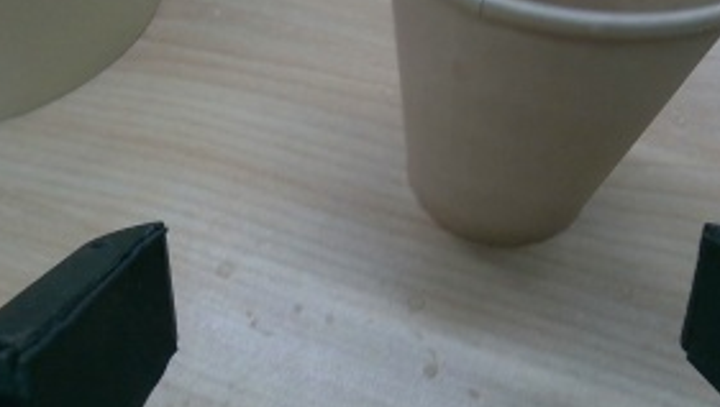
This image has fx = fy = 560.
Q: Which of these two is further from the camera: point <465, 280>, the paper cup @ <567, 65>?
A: Point <465, 280> is farther.
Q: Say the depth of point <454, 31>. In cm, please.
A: It's roughly 9.4cm from the lens.
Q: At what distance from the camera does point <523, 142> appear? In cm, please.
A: Maybe 11.0cm.
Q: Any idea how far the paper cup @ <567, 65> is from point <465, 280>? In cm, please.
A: About 7.3cm, straight-line.
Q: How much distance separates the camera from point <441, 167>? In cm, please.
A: I'd say 13.4cm.
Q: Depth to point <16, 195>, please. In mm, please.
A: About 169mm from the camera.
